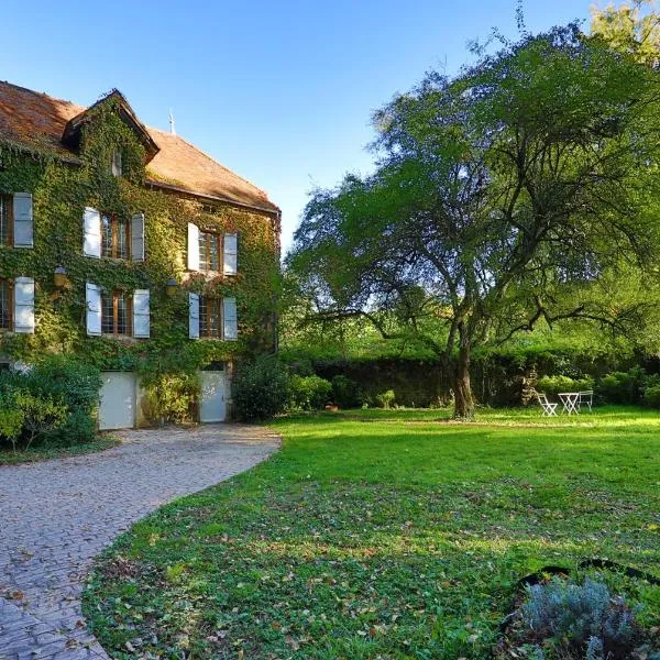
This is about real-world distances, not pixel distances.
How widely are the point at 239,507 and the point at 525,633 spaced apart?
167 inches

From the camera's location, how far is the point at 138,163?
18.7 metres

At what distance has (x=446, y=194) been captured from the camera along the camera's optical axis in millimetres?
14359

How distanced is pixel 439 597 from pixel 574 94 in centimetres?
1099

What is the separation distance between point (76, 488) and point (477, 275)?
10945 millimetres

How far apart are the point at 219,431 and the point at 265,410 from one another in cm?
260

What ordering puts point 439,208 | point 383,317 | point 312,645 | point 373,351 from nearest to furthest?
point 312,645, point 439,208, point 383,317, point 373,351

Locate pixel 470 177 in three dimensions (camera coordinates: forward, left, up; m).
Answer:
(14.98, -3.66, 3.98)

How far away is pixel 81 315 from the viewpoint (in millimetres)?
17016

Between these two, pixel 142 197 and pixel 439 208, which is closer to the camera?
pixel 439 208

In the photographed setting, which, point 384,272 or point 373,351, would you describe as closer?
point 384,272

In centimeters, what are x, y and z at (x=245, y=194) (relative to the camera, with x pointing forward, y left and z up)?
(2227, 327, 528)

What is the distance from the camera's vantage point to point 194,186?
66.6ft

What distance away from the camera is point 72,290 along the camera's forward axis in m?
16.9

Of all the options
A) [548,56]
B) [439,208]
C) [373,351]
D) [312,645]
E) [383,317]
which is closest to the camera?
[312,645]

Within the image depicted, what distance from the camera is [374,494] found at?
7090mm

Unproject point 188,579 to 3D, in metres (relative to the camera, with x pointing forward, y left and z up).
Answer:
(4.37, 1.08, -1.90)

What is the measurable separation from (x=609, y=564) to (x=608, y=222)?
1194cm

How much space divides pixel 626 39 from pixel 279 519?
44.8 ft

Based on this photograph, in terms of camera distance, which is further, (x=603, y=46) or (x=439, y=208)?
(x=439, y=208)

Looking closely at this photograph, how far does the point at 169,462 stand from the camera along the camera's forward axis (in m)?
10.8

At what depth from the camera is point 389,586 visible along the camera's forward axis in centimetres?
408

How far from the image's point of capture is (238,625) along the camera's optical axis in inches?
142
